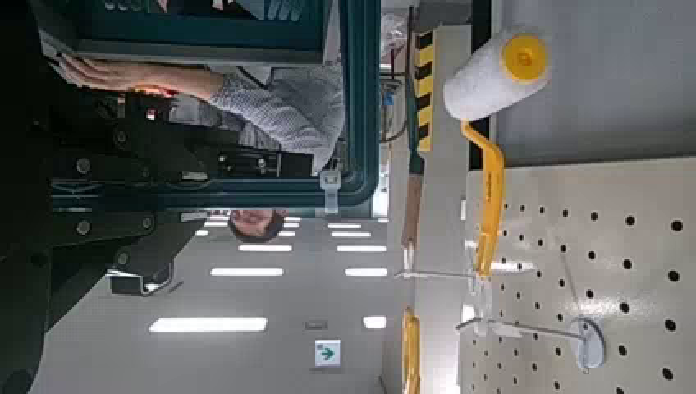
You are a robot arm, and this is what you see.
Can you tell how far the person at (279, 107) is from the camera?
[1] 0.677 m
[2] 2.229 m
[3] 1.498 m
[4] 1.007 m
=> 4
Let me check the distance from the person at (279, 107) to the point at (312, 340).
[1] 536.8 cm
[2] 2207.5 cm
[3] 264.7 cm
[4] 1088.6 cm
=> 3
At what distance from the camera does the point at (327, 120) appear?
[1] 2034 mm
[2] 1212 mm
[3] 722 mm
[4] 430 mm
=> 2
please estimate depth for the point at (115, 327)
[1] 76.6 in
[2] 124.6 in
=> 2
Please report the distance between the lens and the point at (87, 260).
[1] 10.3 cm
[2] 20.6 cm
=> 1
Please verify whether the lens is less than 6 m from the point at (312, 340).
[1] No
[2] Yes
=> 2
